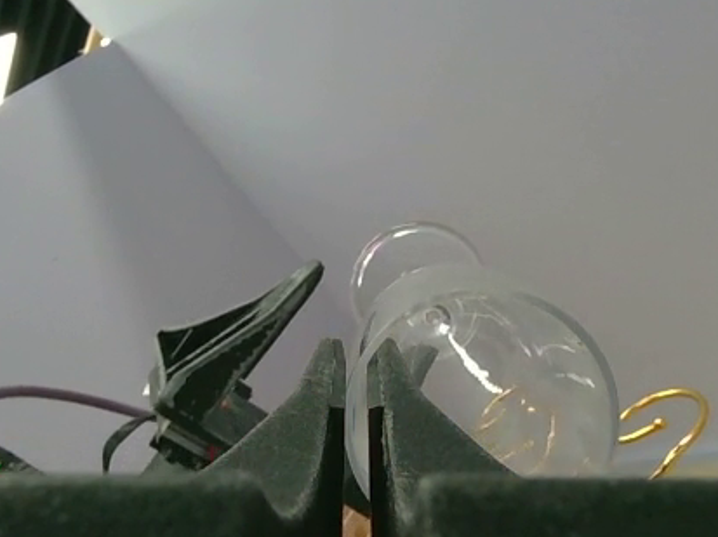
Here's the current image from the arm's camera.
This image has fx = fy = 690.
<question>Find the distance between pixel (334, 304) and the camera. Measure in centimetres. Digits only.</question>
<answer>109.6</answer>
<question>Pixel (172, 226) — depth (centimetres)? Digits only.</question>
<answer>100.1</answer>
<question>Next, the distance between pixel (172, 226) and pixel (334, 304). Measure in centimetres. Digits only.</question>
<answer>27.9</answer>
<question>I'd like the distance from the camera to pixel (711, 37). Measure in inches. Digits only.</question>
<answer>22.1</answer>
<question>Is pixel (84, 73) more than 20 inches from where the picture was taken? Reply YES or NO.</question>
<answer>YES.</answer>
